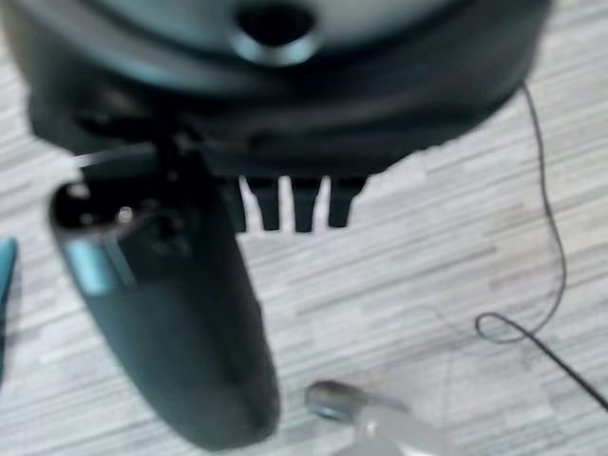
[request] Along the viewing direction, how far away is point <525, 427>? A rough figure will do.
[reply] 0.53 meters.
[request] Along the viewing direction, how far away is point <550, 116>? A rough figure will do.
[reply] 0.66 meters.
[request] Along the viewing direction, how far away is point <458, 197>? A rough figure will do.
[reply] 0.64 meters.
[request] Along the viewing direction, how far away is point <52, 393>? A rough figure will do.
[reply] 0.66 meters.
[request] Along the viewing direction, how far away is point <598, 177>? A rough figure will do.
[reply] 0.61 meters.
